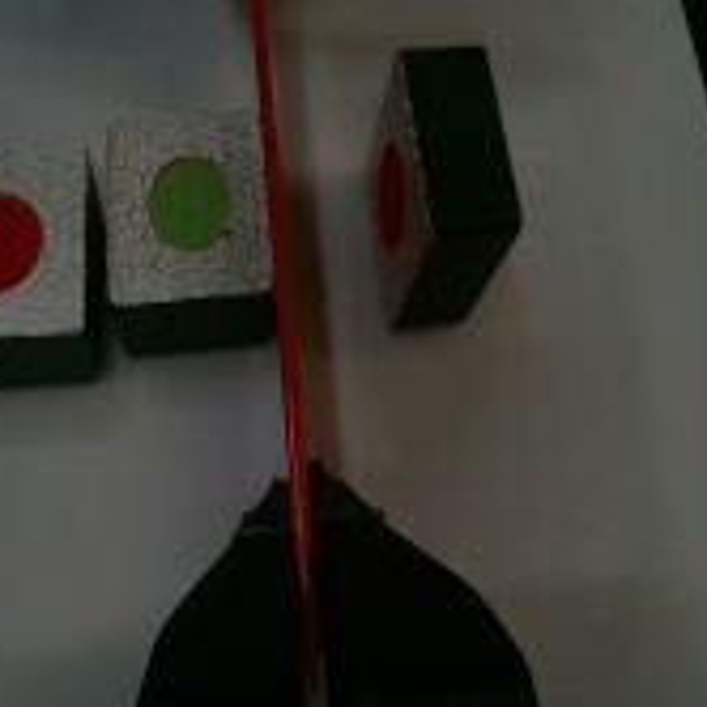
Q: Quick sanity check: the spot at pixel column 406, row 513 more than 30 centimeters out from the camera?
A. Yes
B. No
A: B
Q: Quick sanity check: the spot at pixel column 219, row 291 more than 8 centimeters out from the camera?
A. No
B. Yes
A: B
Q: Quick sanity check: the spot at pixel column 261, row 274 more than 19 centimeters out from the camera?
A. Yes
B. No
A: B
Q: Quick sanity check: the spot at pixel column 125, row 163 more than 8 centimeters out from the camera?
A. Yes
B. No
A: A
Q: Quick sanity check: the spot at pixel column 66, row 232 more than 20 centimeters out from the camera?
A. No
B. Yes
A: A
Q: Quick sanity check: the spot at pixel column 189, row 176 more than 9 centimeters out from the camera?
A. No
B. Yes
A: B
